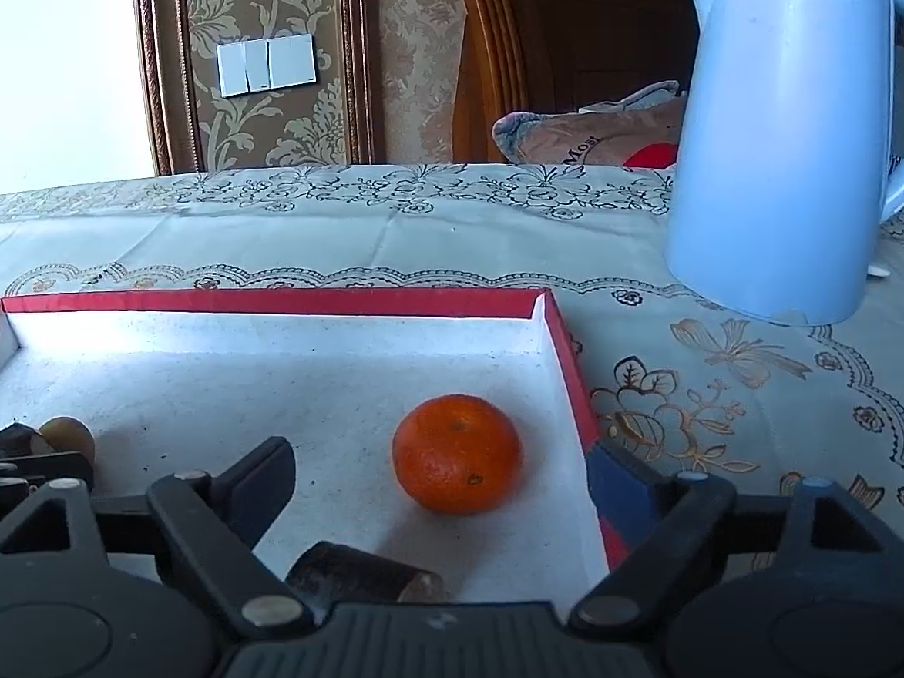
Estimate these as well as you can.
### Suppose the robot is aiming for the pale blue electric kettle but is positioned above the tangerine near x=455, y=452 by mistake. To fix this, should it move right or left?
right

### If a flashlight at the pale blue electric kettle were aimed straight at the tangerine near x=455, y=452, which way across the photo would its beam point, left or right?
left

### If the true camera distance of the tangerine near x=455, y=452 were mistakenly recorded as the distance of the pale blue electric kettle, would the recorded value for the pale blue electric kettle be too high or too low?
too low

